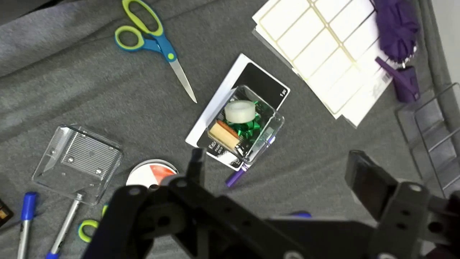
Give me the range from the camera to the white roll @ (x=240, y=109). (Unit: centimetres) 44.1
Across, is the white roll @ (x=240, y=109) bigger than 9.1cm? No.
